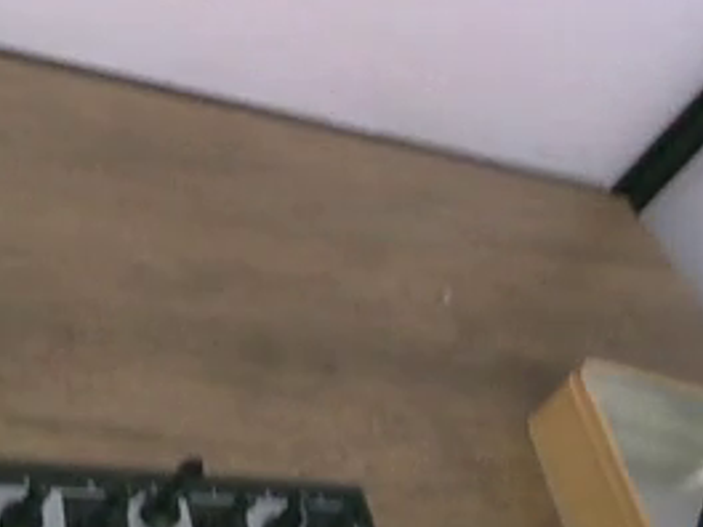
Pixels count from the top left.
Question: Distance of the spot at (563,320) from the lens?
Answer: 83.4 centimeters.

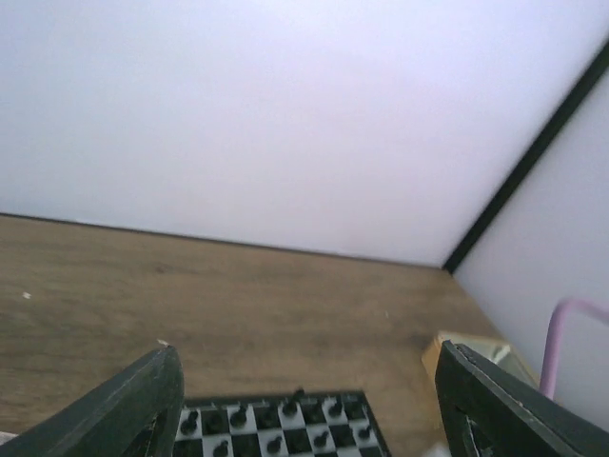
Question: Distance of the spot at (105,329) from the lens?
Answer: 48.0 centimeters.

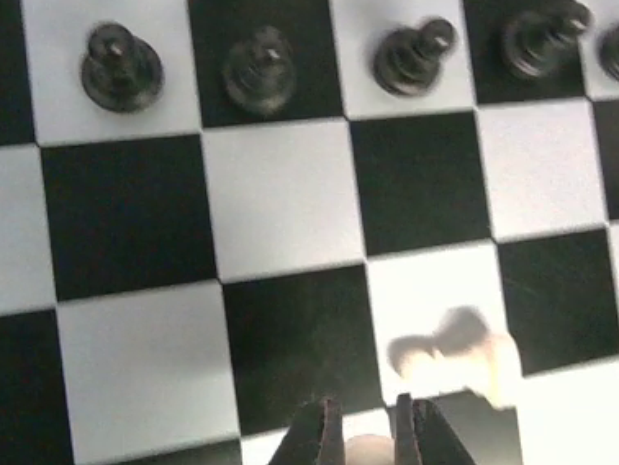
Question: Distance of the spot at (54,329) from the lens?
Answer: 13.0 centimeters.

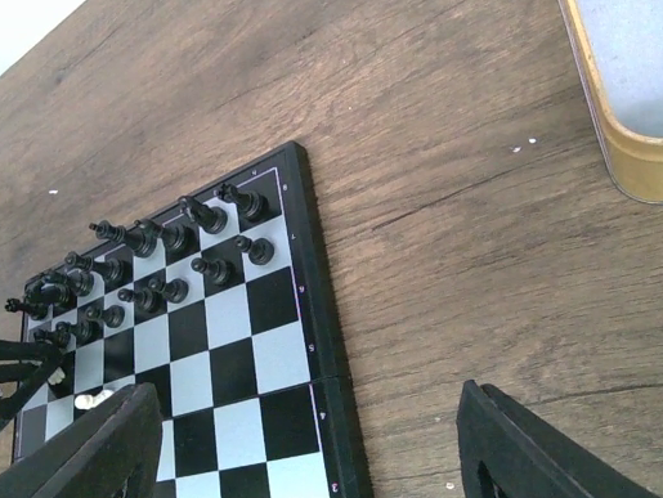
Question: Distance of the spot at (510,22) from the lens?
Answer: 26.8 centimeters.

